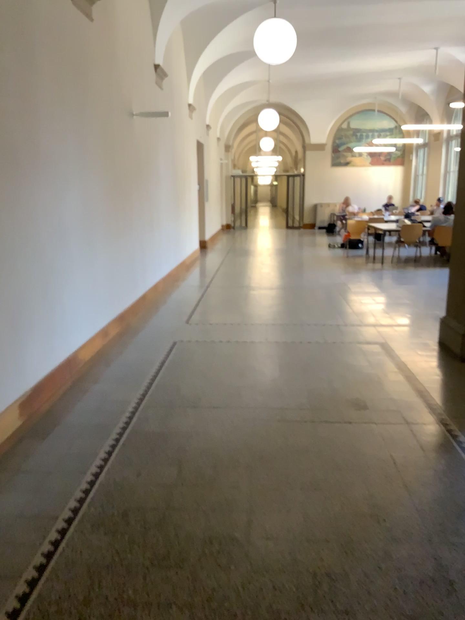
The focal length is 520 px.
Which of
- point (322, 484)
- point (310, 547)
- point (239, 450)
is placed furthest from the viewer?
point (239, 450)

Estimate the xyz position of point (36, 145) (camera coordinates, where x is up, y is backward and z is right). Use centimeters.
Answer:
(107, -353, -132)

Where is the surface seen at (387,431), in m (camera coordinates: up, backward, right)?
(-0.81, -3.32, 0.99)

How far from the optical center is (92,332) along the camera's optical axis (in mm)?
4809

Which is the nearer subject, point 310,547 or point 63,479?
point 310,547

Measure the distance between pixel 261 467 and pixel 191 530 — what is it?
2.14 ft

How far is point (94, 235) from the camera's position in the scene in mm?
4758

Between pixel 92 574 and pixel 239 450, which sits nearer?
pixel 92 574

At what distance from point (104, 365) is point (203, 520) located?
2.44 metres

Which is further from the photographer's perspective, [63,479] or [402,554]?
[63,479]

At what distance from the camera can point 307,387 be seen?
13.4ft

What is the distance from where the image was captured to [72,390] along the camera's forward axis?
4055 mm

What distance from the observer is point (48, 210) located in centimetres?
372

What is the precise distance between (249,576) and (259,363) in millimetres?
2625

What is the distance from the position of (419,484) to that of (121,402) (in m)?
2.10

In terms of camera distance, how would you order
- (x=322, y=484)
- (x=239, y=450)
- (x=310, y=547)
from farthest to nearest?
(x=239, y=450)
(x=322, y=484)
(x=310, y=547)

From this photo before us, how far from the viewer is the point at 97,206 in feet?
15.8

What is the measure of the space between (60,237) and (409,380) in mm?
2954

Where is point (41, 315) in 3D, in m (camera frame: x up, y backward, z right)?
(-0.08, -3.61, -1.32)

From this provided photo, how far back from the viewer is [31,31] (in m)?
3.43

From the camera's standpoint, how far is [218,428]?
11.1ft

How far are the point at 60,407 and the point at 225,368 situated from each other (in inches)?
55.9

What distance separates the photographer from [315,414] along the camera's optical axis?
11.8ft
